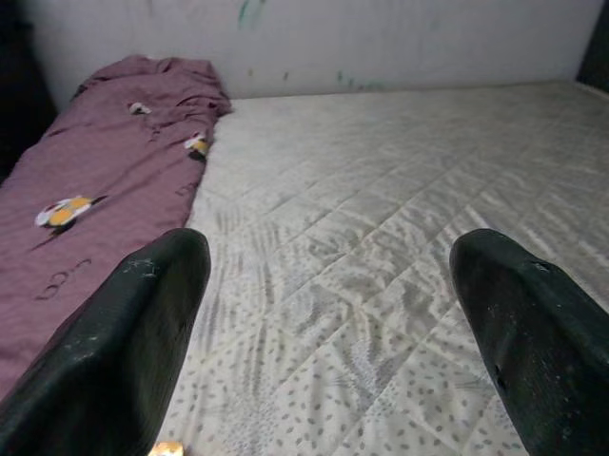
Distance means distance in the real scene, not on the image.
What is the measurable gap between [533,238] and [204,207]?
597 millimetres

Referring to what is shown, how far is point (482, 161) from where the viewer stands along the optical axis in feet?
2.89

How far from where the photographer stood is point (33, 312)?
521 mm

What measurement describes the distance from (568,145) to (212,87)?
97.8cm

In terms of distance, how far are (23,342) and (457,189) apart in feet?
2.48

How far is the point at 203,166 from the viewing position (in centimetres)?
88.7

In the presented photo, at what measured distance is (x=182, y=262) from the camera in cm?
8.5

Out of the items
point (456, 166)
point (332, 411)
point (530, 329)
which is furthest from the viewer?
point (456, 166)

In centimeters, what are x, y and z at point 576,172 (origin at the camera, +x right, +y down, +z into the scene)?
(58.5, -11.8, 83.2)

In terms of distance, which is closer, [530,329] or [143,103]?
[530,329]

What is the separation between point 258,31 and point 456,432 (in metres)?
1.20

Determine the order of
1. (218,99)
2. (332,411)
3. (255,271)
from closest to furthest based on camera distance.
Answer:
1. (332,411)
2. (255,271)
3. (218,99)

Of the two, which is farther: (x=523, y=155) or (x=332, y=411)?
(x=523, y=155)

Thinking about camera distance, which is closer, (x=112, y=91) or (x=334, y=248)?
(x=334, y=248)

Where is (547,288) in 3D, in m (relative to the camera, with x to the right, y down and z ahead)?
(0.043, 0.011, 0.069)

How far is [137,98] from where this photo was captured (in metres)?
1.09

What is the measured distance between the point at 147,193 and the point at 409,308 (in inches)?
21.29

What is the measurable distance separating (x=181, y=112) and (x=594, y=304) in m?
1.12

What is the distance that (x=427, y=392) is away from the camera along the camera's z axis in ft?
1.41

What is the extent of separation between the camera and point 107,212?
714 millimetres

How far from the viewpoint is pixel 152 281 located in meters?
0.07

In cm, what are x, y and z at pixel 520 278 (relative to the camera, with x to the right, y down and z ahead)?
(4.1, 1.0, 7.3)

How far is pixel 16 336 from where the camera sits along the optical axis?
0.48m
